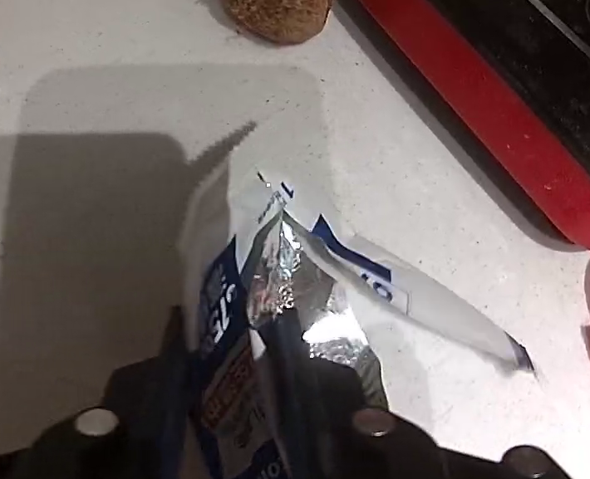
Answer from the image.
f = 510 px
What's the straight distance from point (582, 82) over to point (199, 50)? I need it in inches. About 4.7 inches.
In this picture, how far from the camera is point (545, 259)? I need it in inches. About 6.3 inches.
camera distance: point (164, 475) less than point (299, 129)? (Y/N) Y.
Please estimate how far point (164, 475) lies from point (487, 25). I need it in inches. About 5.3 inches.
How far is point (202, 428) located from point (545, 259)? I need it in inches. About 4.8 inches.
